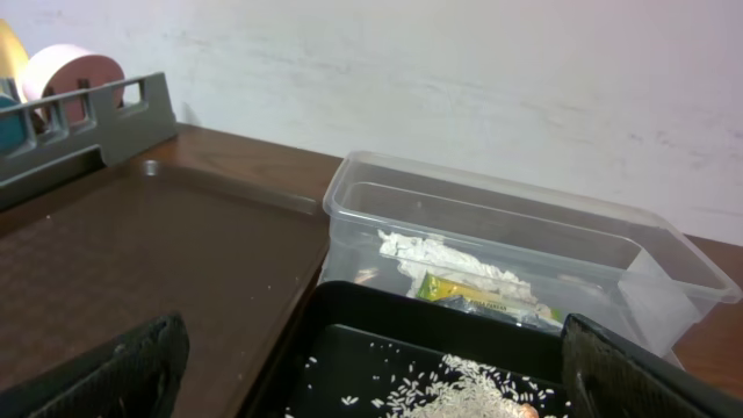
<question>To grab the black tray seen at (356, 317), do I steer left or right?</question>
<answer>left</answer>
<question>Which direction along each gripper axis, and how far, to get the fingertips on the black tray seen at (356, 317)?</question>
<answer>1.0 cm to the left, 14.1 cm down, 17.4 cm forward.</answer>
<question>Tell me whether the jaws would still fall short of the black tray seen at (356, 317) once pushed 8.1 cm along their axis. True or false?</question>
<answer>True.</answer>
